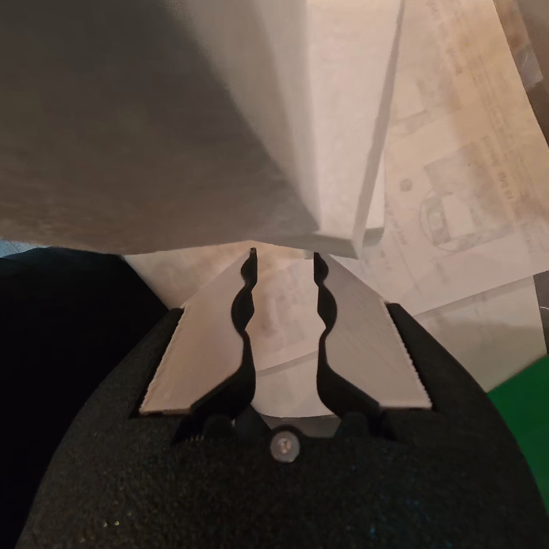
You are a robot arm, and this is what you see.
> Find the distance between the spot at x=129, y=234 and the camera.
7.0 cm
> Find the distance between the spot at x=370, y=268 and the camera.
19.4 cm
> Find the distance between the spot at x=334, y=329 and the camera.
8.3 cm
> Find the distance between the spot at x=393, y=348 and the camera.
7.6 cm
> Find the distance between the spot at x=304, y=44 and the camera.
6.9 cm
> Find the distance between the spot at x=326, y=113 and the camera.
8.1 cm
